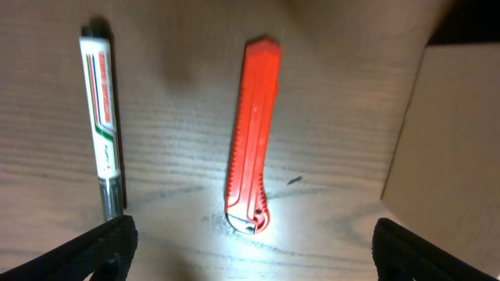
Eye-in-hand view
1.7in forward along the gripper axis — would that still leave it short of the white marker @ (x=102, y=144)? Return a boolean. True
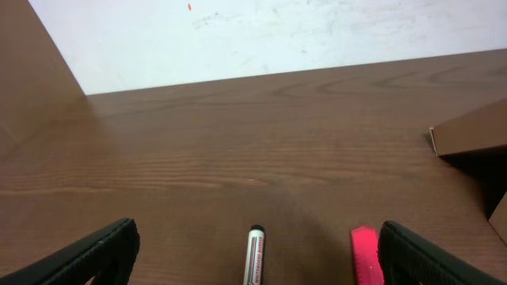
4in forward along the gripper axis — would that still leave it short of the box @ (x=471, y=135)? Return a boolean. True
